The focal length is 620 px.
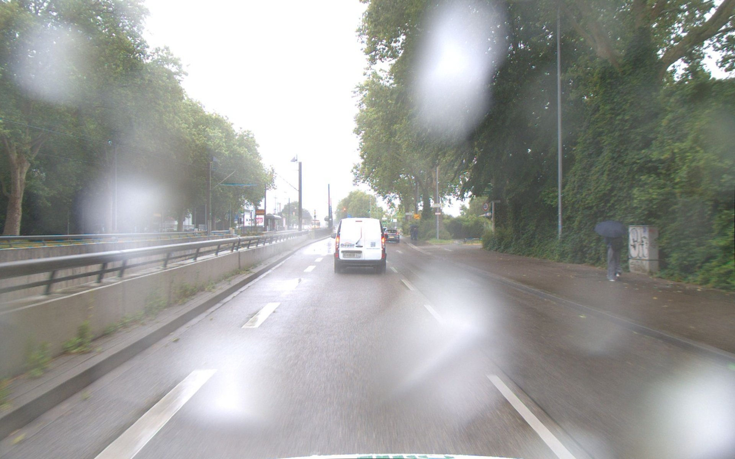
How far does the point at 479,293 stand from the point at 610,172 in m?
8.86

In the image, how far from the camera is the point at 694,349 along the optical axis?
27.1ft

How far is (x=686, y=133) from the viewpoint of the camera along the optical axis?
16.6 metres

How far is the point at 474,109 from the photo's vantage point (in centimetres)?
2822

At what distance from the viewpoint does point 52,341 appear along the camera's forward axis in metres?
6.17

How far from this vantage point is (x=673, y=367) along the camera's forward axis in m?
7.13

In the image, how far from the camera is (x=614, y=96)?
2097 cm

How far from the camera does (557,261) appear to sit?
2417cm

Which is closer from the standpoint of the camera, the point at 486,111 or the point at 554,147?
the point at 554,147

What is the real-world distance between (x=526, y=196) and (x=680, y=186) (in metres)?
15.5

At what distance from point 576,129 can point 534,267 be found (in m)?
7.77

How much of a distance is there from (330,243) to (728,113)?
1154 cm

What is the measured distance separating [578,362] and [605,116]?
52.1 feet

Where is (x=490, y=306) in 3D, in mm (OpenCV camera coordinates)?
(2349, 1550, 12419)

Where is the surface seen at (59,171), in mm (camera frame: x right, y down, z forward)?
(-28267, -4673, 55673)

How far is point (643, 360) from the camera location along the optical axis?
24.4 ft

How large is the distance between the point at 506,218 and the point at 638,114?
20.1 meters

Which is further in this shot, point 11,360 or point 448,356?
point 448,356

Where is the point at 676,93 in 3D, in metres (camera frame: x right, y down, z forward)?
(8.94, -3.74, 18.24)

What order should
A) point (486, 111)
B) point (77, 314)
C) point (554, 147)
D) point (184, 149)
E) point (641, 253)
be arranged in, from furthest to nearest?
point (184, 149) > point (486, 111) > point (554, 147) > point (641, 253) > point (77, 314)

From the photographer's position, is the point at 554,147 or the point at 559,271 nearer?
the point at 559,271

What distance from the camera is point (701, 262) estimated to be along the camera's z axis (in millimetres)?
16313

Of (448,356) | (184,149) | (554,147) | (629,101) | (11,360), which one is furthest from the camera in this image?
(184,149)
